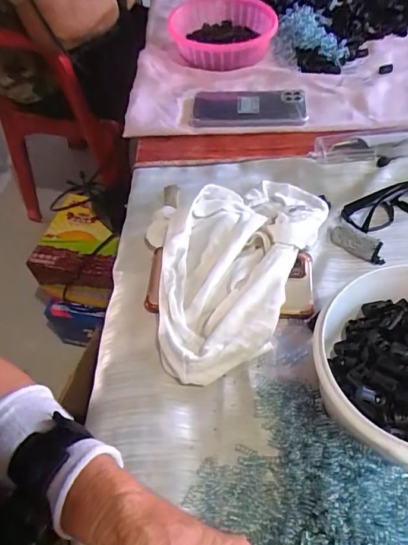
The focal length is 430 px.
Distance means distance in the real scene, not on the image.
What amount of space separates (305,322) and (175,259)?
0.481 ft

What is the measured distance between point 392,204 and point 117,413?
38.9cm

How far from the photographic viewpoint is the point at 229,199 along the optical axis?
494 mm

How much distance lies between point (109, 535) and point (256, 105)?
2.130 ft

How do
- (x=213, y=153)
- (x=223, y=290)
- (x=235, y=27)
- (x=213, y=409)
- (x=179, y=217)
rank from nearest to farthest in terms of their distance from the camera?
(x=213, y=409) < (x=223, y=290) < (x=179, y=217) < (x=213, y=153) < (x=235, y=27)

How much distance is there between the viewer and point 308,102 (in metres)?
0.711

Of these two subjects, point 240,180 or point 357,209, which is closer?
point 357,209

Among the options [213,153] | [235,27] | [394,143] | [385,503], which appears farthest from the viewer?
[235,27]

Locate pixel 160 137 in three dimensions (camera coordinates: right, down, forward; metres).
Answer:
(-0.064, -0.204, 0.696)

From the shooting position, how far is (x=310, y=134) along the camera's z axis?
2.143 ft

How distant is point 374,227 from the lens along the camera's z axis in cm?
49.4

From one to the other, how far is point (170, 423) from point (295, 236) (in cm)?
21.3

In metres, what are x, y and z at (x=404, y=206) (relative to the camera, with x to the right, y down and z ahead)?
(0.239, -0.078, 0.509)

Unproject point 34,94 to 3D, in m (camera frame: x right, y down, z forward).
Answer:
(-0.311, -0.325, 0.872)

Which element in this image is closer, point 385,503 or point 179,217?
point 385,503

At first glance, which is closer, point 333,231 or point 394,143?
point 333,231

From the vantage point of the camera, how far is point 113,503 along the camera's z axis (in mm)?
246

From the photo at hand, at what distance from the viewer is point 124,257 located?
1.645 feet

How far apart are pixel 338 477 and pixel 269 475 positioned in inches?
2.28

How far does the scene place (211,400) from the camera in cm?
37.5

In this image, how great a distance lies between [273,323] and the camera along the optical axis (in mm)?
388

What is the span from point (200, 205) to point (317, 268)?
147 mm

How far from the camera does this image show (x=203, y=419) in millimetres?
364
